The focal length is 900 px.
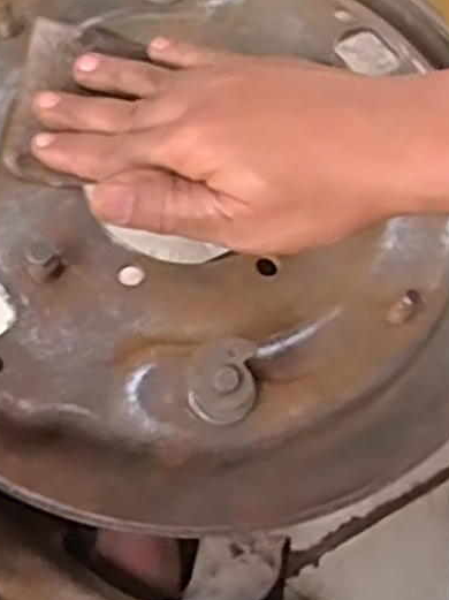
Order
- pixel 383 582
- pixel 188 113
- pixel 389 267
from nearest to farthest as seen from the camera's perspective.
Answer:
pixel 188 113 → pixel 389 267 → pixel 383 582

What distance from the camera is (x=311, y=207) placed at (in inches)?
13.08

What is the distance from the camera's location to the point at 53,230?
0.375 m

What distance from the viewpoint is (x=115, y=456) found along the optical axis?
1.148 feet

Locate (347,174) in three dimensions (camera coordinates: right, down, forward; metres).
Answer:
(0.044, -0.046, 0.327)

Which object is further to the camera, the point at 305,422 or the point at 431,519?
the point at 431,519

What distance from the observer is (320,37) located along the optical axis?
0.430 metres

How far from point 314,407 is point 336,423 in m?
0.011

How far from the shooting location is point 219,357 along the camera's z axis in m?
0.341

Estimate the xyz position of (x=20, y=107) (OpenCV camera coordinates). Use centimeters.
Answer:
(-9.2, -8.6, 39.6)

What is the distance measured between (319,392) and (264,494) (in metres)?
0.045

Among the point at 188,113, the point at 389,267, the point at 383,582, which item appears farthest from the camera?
the point at 383,582

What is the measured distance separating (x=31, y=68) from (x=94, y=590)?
242 mm

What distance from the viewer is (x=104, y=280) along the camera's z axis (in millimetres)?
372

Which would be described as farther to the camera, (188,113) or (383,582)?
(383,582)

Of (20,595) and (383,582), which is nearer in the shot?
(20,595)

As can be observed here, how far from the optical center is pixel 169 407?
0.348 m

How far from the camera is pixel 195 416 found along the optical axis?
1.141 feet

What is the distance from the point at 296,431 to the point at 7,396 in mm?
112

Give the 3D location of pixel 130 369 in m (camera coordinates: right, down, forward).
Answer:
(-0.037, 0.027, 0.356)

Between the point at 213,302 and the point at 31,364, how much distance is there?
0.078 meters

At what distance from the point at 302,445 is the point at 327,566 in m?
0.364

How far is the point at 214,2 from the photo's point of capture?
0.431 metres
